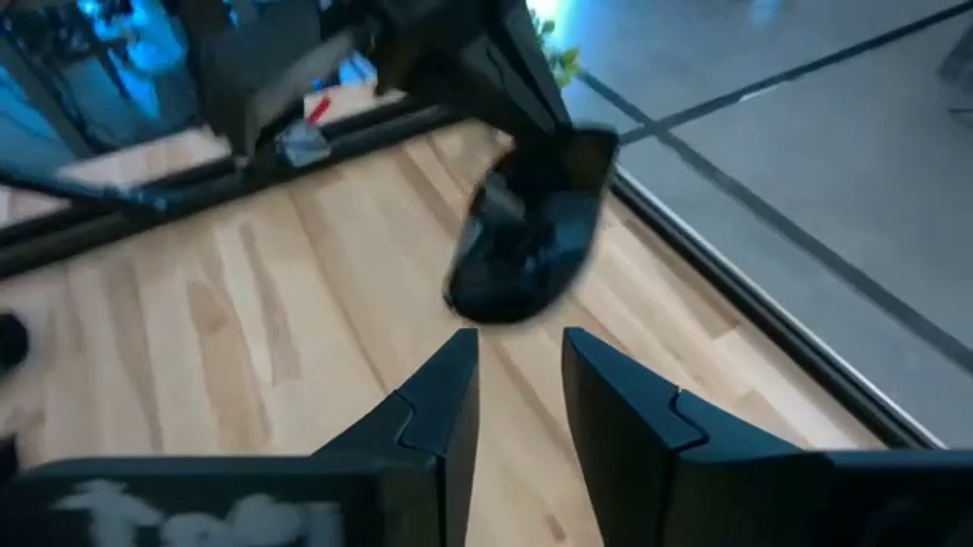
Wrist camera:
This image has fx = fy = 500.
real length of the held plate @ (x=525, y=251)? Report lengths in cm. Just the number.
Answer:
8.8
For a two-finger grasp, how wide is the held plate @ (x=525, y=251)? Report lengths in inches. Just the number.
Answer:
2.3
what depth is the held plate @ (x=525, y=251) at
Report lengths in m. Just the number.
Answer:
0.222
